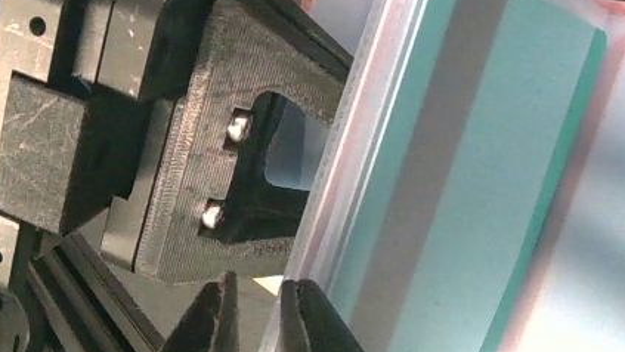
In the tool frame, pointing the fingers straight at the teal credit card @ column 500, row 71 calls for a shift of 0.044 meters right and 0.032 meters up.
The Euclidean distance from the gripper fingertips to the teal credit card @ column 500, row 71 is 0.061 meters.
